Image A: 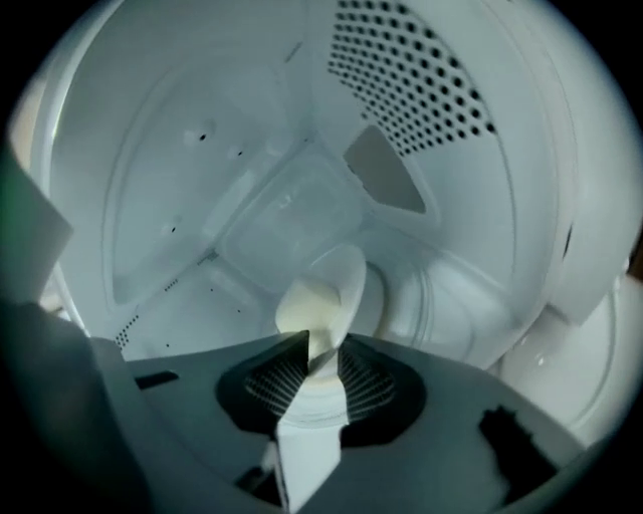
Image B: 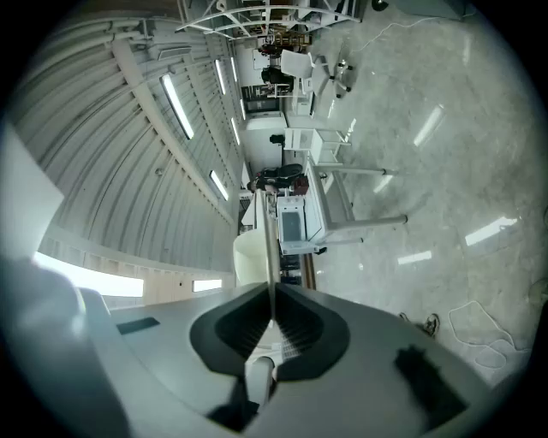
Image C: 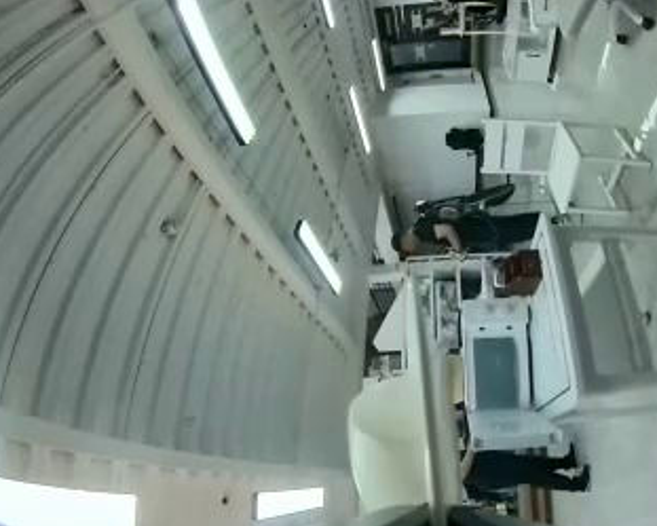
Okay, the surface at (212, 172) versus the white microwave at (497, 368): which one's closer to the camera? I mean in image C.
The white microwave at (497, 368).
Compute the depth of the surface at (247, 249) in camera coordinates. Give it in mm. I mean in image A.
~288 mm.
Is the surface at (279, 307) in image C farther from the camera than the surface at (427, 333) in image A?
Yes.
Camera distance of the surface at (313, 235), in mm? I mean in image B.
~962 mm.
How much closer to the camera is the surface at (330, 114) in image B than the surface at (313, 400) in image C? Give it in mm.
1935 mm.
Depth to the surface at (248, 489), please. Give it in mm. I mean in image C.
~2326 mm.
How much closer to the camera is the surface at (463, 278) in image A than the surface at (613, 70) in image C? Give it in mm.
1329 mm.
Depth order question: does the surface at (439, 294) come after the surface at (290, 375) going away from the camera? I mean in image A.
Yes.
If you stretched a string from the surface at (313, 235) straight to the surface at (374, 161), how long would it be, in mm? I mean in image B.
~1056 mm.
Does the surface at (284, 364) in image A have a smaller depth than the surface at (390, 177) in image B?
Yes.
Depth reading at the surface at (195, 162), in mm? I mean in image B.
~2615 mm.
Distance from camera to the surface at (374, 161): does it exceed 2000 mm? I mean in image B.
No.
